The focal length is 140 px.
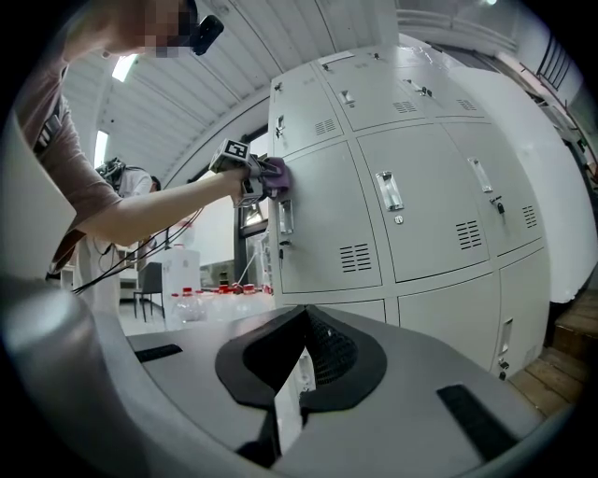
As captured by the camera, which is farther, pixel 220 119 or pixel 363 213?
pixel 220 119

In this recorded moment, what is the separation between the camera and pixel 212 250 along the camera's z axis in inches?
67.26

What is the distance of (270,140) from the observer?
1.679 feet

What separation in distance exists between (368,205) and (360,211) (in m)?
0.025

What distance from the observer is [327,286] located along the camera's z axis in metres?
0.334

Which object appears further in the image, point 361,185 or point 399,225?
point 361,185

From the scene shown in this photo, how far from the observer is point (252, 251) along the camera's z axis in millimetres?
1516

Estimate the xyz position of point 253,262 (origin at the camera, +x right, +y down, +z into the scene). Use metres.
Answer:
(-0.558, 0.279, 1.527)

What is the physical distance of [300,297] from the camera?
356 mm

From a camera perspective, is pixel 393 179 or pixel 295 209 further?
pixel 295 209

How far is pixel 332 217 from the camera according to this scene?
35.8 centimetres

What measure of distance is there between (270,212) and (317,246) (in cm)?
19.4

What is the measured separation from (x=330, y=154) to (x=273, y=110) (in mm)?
483

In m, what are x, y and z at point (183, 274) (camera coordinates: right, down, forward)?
(-1.064, 0.328, 1.015)

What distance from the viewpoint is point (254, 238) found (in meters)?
1.501

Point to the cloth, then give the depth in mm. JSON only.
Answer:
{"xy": [283, 178], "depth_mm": 421}

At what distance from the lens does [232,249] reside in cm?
153.5

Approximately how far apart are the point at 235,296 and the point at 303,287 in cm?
60.8
